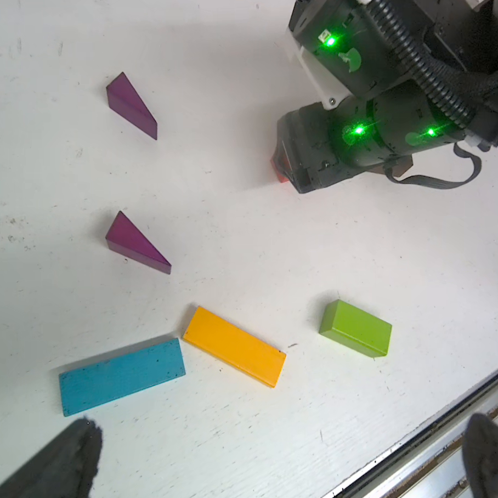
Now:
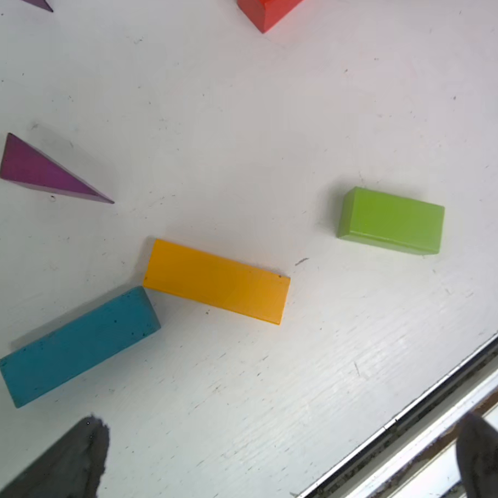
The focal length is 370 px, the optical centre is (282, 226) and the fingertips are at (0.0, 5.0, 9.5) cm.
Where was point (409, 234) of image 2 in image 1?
[370, 338]
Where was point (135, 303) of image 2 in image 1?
[174, 350]
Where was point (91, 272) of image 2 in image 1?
[141, 321]
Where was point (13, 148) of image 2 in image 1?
[120, 220]
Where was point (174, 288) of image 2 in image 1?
[204, 344]
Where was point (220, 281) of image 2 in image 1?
[238, 346]
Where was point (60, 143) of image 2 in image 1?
[140, 224]
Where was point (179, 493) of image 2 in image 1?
out of view
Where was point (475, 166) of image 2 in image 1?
[411, 303]
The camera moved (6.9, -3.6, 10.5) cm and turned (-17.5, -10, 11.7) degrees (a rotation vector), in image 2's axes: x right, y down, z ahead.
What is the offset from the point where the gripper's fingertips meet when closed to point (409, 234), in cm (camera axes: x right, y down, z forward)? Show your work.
Match in image 1: (370, 338)
Lens distortion: small, but non-square pixels can throw off triangulation
Depth ~ 23.6 cm
Right of the camera = (x - centre x) * depth / focal length = (409 - 282) * 23.6 / 370 = 8.1 cm
Down from the camera = (y - centre y) * depth / focal length = (234 - 226) * 23.6 / 370 = 0.5 cm
From the fingertips = (right, down, depth) - fingertips = (8.1, 0.5, 23.6) - (0.0, 5.0, 9.5) = (8.1, -4.5, 14.1) cm
Between the fingers? no
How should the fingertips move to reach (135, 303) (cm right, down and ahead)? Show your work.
Match in image 1: (174, 350)
Lens distortion: small
Corrected for the turn = (174, 350) rotated by (17.5, 10, -11.7) degrees = (259, 242)
Parallax in x = 259 - 135 = 124 px
Pixels from centre = 259 - 282 = -23 px
Depth = (focal length * move right - pixels from centre * move ahead) / parallax = (370 * 6.9 - (-23) * 10.5) / 124 = (2553 - (-241.5)) / 124 = 2794.5 / 124 = 22.5 cm
Right of the camera ~ -9.0 cm
Down from the camera ~ 4.4 cm
From the fingertips = (right, down, depth) - fingertips = (-9.0, 4.4, 22.5) - (0.0, 5.0, 9.5) = (-9.0, -0.6, 13.0) cm
Between the fingers? no
